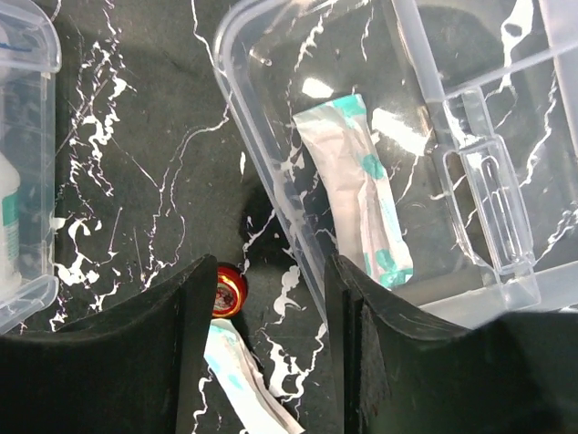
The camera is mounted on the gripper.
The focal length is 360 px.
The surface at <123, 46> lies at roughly 16.0 cm from the camera.
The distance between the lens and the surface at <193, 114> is 16.4 cm.
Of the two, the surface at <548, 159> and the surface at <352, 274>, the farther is the surface at <548, 159>.
